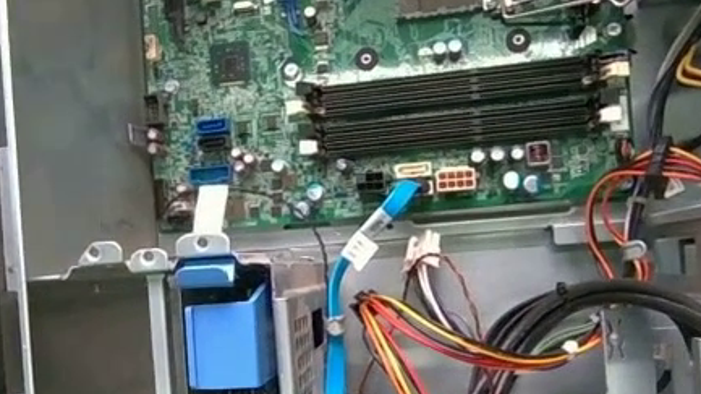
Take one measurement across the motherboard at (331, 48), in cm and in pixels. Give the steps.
Actual span ≈ 24.3 cm
Endpoints: (144, 48), (627, 48)
Apparent span = 627 − 144 = 483 px
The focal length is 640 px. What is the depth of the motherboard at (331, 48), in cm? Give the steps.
Distance from the camera = focal length × actual span / apparent span = 640 × 24.3 / 483 = 32.2 cm
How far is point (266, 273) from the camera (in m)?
0.203
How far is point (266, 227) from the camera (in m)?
0.338
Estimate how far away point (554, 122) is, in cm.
30.4
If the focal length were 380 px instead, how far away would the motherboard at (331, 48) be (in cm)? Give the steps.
Distance from the camera = focal length × actual span / apparent span = 380 × 24.3 / 483 = 19.1 cm
